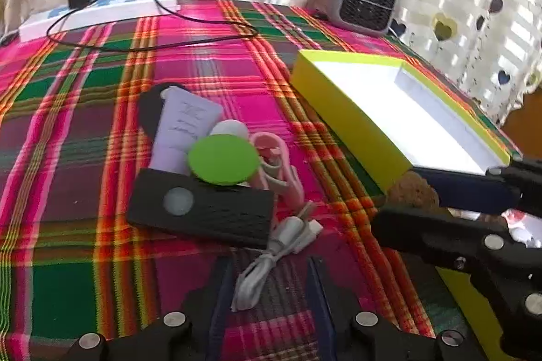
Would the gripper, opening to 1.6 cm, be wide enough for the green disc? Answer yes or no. No
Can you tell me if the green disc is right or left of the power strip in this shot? Right
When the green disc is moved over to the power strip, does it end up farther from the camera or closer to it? Farther
